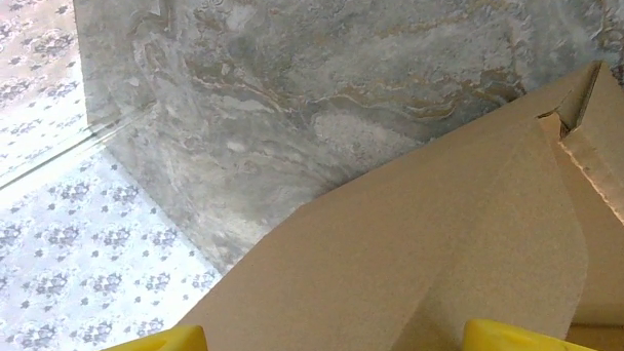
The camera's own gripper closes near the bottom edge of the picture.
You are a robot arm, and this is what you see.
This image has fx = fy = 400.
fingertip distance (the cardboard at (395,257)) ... 4 centimeters
